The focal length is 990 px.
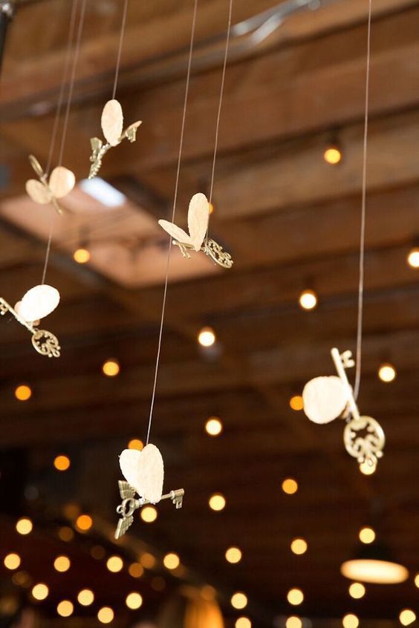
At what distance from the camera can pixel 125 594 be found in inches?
356

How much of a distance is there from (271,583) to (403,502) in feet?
10.3

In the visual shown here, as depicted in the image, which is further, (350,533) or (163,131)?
(350,533)

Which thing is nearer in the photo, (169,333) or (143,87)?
(143,87)

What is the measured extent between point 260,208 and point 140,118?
755mm

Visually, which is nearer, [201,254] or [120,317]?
[201,254]

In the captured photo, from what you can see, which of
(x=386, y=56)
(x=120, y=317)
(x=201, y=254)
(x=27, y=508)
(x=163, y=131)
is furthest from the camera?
(x=27, y=508)

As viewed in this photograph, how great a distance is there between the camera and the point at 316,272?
5.29 m

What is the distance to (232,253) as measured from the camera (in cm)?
485

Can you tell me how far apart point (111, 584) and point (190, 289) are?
4.08m

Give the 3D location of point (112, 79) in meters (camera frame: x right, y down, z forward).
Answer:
(-0.35, -0.84, 3.51)

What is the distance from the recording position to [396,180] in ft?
13.0

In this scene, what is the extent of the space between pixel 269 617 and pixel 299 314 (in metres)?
6.45

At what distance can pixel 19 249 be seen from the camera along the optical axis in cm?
493

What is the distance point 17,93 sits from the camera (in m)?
3.66

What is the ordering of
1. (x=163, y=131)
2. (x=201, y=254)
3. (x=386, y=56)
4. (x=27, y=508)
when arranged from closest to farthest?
(x=386, y=56), (x=163, y=131), (x=201, y=254), (x=27, y=508)

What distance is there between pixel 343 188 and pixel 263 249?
783 mm

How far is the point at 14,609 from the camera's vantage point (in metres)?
5.41

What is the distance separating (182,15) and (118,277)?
2354mm

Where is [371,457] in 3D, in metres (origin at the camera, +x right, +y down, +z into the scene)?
(0.21, 0.19, 1.28)

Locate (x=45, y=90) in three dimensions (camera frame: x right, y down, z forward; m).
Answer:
(-0.60, -0.82, 3.60)

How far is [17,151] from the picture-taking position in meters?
4.39

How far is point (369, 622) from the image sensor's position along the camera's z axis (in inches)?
439
